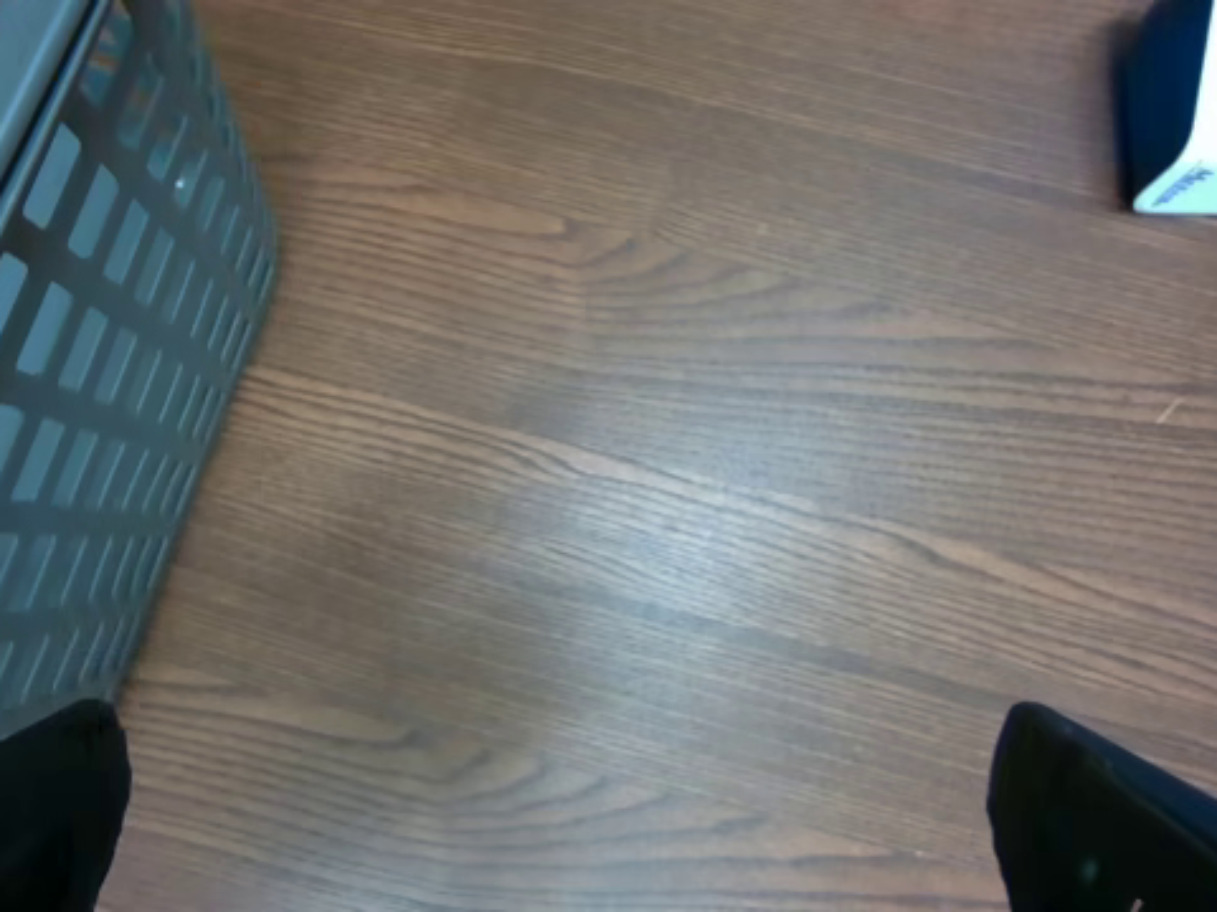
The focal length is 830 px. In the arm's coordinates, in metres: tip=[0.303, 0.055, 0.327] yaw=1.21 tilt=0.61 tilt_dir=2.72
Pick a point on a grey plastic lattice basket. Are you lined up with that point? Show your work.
Grey plastic lattice basket: pixel (6, 224)
Spot straight below the gripper: (516, 622)
Offset right in the image ≈ -0.122 m
Offset up in the image ≈ 0.100 m
Image right, in the arm's axes = (cos(yaw), sin(yaw)) = (cos(1.21), sin(1.21)) = (0.353, 0.936)
Image up, in the arm's axes = (-sin(yaw), cos(yaw)) = (-0.936, 0.353)
Move = offset right * image right + offset up * image up = -0.122 * (0.353, 0.936) + 0.100 * (-0.936, 0.353) = (-0.137, -0.079) m
Goal = tip + move = (0.303, 0.055) + (-0.137, -0.079) = (0.166, -0.024) m
Distance to move = sqrt((-0.137)^2 + (-0.079)^2) = 0.158 m
Lined up (within 0.02 m)? 0.158 >= 0.02, so no
